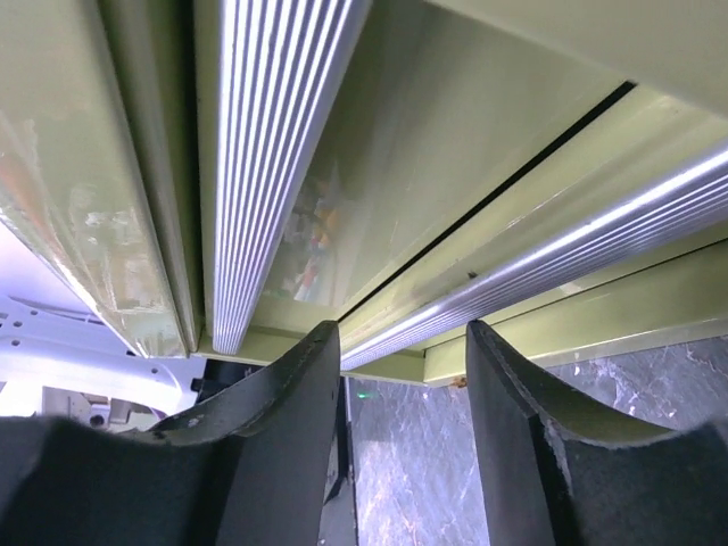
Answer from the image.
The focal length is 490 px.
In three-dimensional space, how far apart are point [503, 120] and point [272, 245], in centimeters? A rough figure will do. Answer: 5
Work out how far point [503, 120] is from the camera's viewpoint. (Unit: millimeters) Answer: 85
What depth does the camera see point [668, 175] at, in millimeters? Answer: 65
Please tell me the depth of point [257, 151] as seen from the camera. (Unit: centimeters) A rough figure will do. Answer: 7
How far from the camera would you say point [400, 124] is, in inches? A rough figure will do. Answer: 4
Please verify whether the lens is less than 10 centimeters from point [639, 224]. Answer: yes
